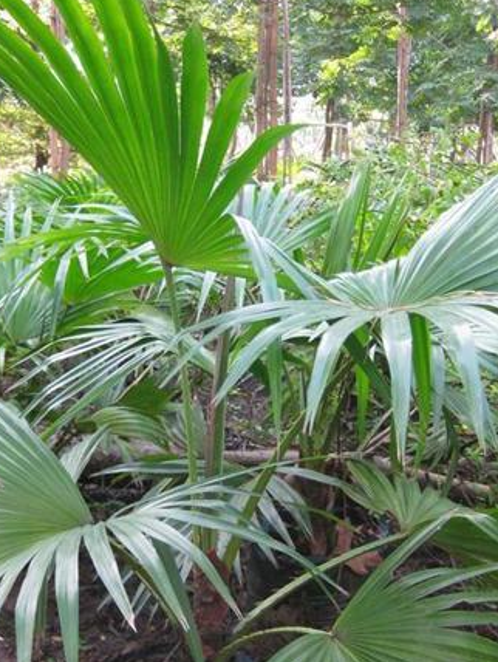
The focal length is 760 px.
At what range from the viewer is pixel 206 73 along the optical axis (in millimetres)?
953

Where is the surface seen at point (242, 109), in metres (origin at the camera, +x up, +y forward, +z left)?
(0.28, 0.96, 0.01)

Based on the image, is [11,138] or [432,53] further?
[11,138]

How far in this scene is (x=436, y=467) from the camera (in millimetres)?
2087

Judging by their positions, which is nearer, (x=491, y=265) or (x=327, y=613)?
(x=491, y=265)

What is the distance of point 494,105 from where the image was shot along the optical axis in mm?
7049

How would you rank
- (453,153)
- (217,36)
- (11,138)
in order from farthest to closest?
1. (11,138)
2. (217,36)
3. (453,153)

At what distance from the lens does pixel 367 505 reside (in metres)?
1.16

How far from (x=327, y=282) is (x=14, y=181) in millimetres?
1767

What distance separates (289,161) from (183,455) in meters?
3.16

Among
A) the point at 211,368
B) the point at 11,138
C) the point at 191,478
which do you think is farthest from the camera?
the point at 11,138

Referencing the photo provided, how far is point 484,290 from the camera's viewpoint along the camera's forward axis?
37.9 inches

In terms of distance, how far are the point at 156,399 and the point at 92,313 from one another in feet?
0.73

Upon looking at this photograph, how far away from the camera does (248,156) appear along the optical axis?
1.03 meters

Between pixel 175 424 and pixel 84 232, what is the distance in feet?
1.75

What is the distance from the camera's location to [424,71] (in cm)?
995

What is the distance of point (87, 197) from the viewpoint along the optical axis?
6.46ft

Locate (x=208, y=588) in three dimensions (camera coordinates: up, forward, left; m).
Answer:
(-0.41, 1.19, 0.07)

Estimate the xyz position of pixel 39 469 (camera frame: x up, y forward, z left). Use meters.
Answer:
(-0.18, 0.97, 0.27)

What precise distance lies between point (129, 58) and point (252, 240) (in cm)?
26

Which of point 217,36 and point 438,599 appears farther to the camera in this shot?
point 217,36

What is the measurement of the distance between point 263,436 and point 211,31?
5.56 metres

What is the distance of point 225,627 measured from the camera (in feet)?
4.01
